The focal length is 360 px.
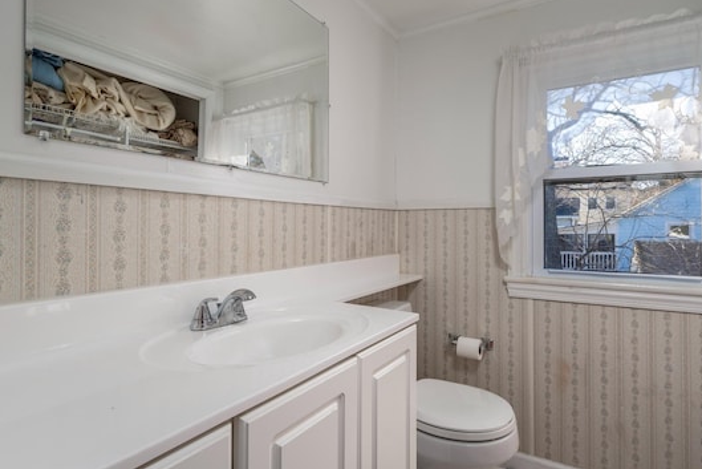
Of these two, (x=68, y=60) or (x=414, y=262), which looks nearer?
(x=68, y=60)

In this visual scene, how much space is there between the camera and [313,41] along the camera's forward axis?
1.50 m

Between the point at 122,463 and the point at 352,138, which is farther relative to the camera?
the point at 352,138

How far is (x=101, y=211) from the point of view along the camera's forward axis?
916 mm

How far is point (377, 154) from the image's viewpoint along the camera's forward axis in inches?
76.4

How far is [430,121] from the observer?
1977mm

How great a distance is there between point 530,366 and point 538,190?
0.85 meters

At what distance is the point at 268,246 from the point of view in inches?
52.0

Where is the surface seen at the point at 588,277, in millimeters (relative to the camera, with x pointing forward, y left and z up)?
(1598, -1095, -194)

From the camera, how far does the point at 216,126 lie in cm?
115

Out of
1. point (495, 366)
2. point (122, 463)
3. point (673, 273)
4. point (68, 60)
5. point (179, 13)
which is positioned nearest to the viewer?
point (122, 463)

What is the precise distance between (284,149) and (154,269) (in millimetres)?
615

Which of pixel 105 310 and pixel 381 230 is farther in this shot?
pixel 381 230

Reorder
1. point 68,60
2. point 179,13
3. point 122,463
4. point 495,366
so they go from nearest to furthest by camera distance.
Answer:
point 122,463, point 68,60, point 179,13, point 495,366

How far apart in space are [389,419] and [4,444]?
78cm

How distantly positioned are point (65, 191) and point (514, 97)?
5.76 feet

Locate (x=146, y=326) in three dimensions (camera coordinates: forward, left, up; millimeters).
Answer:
(968, 523, -234)

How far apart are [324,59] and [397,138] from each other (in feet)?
2.28

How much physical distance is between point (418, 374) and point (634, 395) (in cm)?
99

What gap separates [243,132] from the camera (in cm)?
123

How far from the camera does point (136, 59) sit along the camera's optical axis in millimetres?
975

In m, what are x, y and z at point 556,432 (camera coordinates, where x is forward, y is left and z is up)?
(1.66, -0.97, -0.92)

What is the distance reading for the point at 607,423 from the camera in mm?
1551
